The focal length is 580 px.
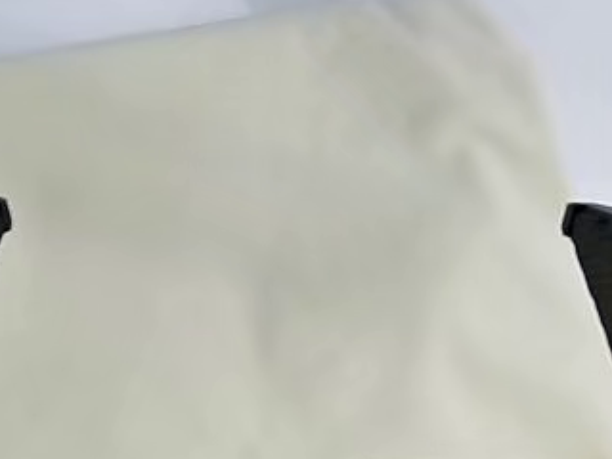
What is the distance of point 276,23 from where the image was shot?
21.1 centimetres

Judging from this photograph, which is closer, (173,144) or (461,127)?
(173,144)

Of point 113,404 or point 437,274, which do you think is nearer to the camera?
point 113,404

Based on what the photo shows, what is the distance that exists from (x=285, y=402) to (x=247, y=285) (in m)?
0.04

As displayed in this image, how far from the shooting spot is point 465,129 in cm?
23.5

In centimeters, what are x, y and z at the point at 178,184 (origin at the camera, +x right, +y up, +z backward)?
(-4.0, 1.4, -18.0)

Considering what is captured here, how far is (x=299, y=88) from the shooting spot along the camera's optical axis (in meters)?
0.21

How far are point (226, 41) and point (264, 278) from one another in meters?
0.08

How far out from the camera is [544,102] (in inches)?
10.15

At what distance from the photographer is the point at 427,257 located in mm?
212

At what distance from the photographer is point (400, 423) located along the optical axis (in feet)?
0.64

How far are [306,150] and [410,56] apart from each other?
68mm

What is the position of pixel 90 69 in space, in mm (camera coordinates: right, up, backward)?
(-67, 50, -175)

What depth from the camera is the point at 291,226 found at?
194 millimetres

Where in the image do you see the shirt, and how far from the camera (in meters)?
(257, 320), 0.183 meters

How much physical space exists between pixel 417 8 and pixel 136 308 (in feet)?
0.55

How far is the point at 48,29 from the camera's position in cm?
17.3
